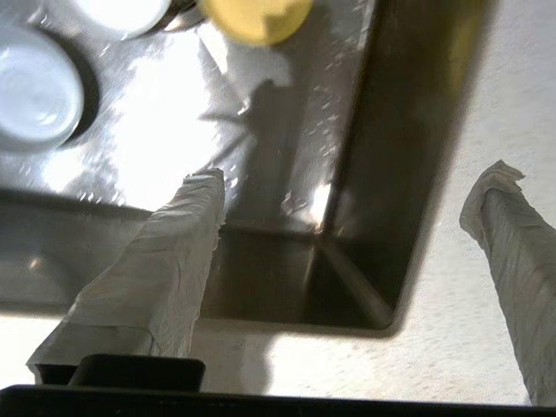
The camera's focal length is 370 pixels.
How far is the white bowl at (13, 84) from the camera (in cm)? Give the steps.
True size ≈ 11.9 cm
Opposite edges: (13, 27), (13, 150)
Apparent size = 150 − 27 = 123 px
Distance = focal length × true size / apparent size = 370 × 11.9 / 123 = 35.8 cm
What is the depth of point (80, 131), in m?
0.412
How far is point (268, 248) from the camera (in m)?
0.459
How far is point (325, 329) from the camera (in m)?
0.301
